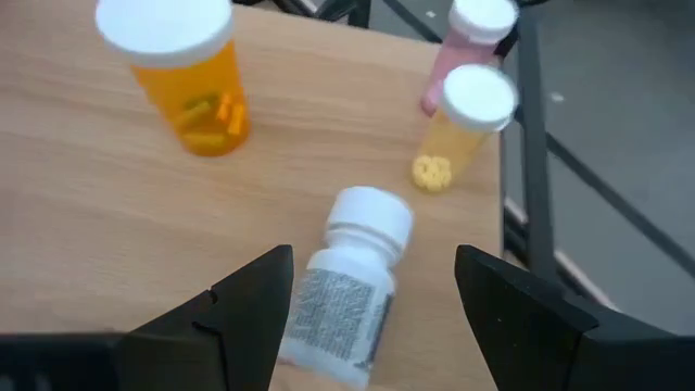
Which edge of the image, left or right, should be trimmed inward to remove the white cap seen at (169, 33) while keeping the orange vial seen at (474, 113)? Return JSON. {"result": "left"}
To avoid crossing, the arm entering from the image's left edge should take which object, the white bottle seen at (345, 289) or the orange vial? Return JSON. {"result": "the white bottle"}
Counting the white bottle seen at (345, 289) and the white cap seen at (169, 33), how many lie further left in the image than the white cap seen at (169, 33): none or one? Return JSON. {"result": "none"}
